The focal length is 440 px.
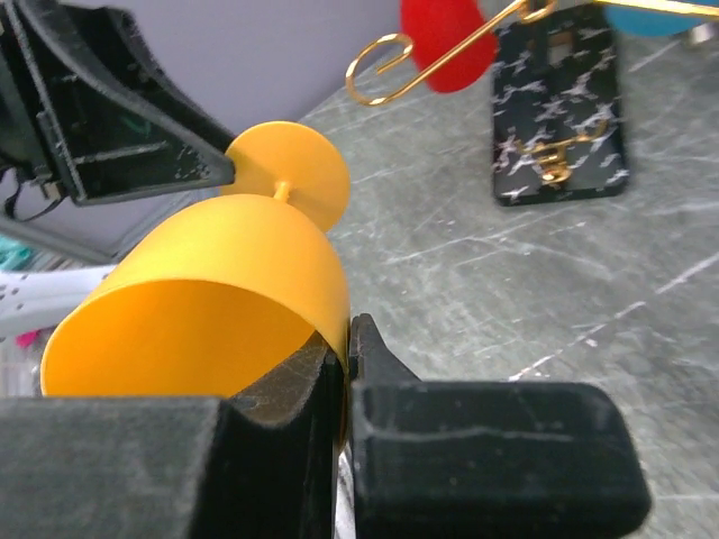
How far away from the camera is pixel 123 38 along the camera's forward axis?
24.6cm

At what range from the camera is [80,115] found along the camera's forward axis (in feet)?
0.745

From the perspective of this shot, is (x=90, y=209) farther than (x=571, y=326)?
Yes

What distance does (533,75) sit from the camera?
540 mm

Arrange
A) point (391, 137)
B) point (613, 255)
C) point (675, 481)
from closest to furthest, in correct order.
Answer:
point (675, 481)
point (613, 255)
point (391, 137)

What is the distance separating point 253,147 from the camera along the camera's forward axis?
250 mm

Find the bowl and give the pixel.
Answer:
(226,270)

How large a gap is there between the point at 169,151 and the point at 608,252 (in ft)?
1.383

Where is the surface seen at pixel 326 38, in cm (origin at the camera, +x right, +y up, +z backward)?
(-6.3, 34.3, -66.2)

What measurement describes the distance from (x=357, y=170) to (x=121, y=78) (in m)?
0.400

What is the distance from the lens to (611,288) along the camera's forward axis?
1.454ft

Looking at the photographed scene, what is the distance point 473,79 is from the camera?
0.441 metres

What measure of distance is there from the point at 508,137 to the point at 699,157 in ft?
0.637

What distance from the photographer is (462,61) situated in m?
0.423

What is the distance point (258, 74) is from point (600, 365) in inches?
23.51

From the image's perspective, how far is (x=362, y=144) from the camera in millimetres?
641

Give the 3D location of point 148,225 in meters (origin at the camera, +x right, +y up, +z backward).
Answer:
(-0.388, 0.073, -0.777)

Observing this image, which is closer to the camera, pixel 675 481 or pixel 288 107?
pixel 675 481
